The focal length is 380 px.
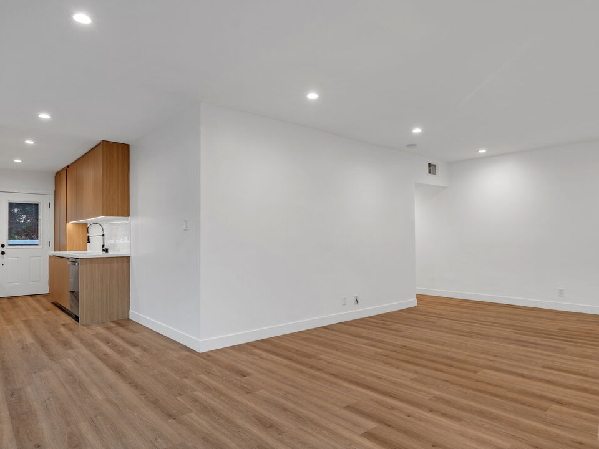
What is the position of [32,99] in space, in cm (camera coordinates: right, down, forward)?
(-266, -125, 387)

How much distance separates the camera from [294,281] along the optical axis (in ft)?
15.3

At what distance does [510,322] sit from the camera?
5.00m

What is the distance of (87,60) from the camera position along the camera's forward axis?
3.03 metres

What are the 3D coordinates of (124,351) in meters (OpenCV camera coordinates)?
(-1.77, 1.29, 3.90)

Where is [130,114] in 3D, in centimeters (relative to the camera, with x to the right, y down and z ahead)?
(-189, -124, 432)

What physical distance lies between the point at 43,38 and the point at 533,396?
4.30 metres

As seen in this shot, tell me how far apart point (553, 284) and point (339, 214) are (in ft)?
12.3

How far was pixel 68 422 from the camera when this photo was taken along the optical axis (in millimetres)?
2437

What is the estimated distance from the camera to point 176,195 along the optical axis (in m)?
4.38

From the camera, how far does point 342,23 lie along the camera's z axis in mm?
2507

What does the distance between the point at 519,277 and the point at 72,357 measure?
6498mm

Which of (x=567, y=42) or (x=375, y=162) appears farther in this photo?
(x=375, y=162)

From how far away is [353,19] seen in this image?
2459 millimetres

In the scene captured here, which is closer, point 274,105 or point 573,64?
point 573,64

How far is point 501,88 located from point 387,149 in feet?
8.18

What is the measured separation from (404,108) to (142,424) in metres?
3.79

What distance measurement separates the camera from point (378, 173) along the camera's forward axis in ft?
19.2

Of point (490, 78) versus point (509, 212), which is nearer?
point (490, 78)

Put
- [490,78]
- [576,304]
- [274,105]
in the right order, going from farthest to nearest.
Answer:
[576,304]
[274,105]
[490,78]

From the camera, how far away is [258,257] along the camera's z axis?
4.34 metres

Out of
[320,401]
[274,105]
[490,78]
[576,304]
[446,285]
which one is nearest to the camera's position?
[320,401]

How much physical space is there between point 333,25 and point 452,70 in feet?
4.23
